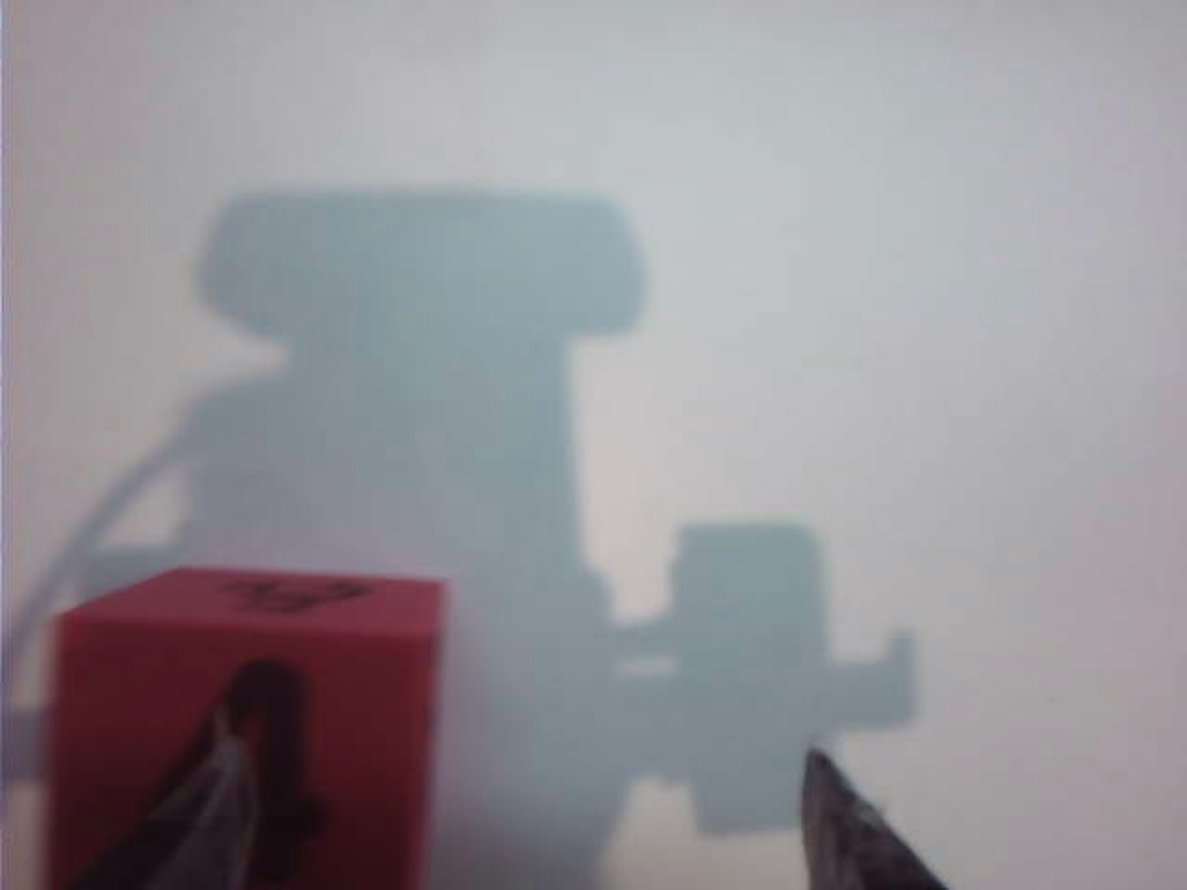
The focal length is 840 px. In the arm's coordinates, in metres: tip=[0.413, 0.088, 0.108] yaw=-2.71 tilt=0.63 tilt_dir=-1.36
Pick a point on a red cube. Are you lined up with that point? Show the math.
Red cube: at (316, 662)
Going straight down, the gripper lands at: (506, 648)
Offset right in the picture ~ -0.028 m
Offset up in the picture ~ 0.008 m
Picture right, in the arm's axes = (cos(yaw), sin(yaw)) = (cos(-2.71), sin(-2.71)) = (-0.908, -0.418)
Picture up, in the arm's axes = (-sin(yaw), cos(yaw)) = (0.418, -0.908)
Move = offset right * picture right + offset up * picture up = -0.028 * (-0.908, -0.418) + 0.008 * (0.418, -0.908) = (0.029, 0.004) m
Target = tip + move = (0.413, 0.088) + (0.029, 0.004) = (0.442, 0.092) m
Length of the move = sqrt(0.029**2 + 0.004**2) = 0.029 m
Lined up (within 0.02 m)? 0.029 >= 0.02, so no
